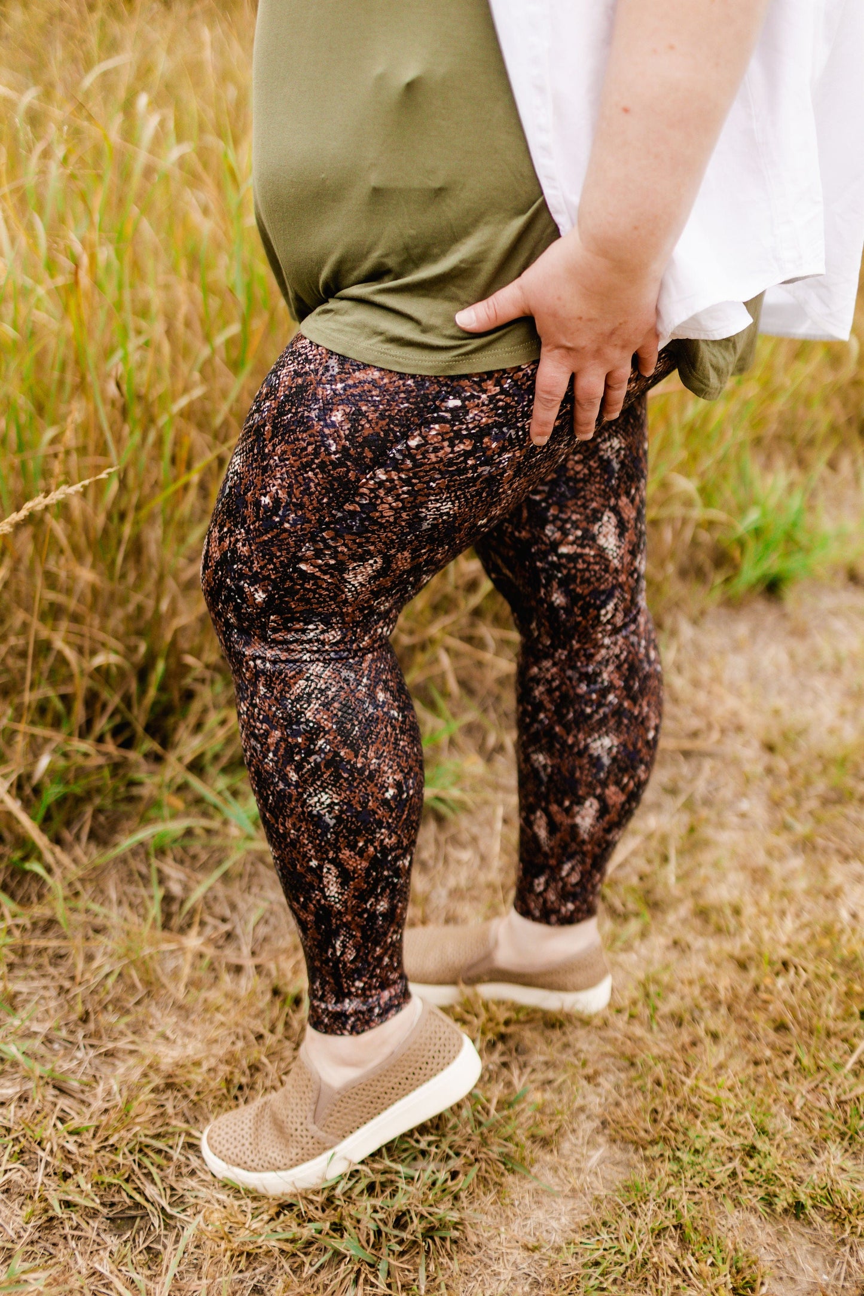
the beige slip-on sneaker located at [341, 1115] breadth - 11 centimeters
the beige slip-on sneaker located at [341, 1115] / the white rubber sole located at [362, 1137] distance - 3 centimeters
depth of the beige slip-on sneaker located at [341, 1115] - 102 centimeters
